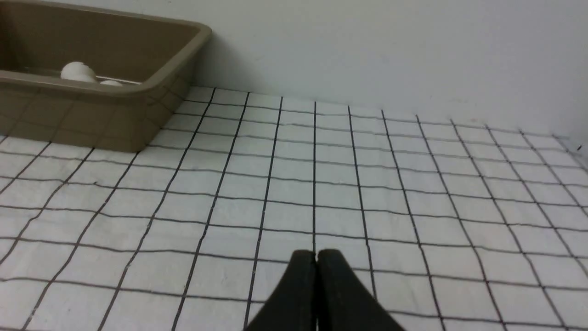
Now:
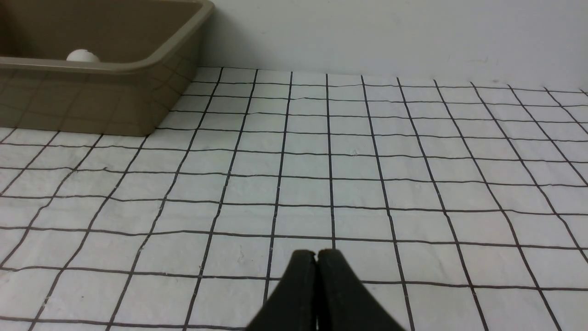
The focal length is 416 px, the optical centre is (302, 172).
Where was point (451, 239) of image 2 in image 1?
[424, 271]
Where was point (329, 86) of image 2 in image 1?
[317, 114]
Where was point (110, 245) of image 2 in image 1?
[97, 260]
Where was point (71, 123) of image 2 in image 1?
[64, 136]
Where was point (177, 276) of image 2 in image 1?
[162, 295]
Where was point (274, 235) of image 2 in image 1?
[257, 259]
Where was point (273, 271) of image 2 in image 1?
[255, 294]
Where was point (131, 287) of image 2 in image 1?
[117, 303]
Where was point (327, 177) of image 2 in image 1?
[310, 204]
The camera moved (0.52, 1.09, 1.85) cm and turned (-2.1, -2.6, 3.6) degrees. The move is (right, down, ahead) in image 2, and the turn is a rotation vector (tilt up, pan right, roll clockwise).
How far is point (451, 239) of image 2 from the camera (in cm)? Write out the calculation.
In image 1: (424, 271)
Lens distortion: small
Corrected for the turn = (424, 271) rotated by (2.1, 2.6, -3.6) degrees = (449, 248)
Disparity in y = 248 - 239 = 9 px, too small to triangulate
Depth ≈ 33.1 cm
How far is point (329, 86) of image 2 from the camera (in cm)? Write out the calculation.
In image 1: (317, 114)
Lens distortion: small
Corrected for the turn = (317, 114) rotated by (2.1, 2.6, -3.6) degrees = (332, 97)
Disparity in y = 97 - 86 = 11 px
Pixels from centre = 97 - 172 = -75 px
Depth = (focal length * move down - pixels from centre * move ahead) / disparity = (416 * 1.09 - (-75) * 1.85) / 11 = (453.44 - (-138.75)) / 11 = 592.19 / 11 = 53.8 cm
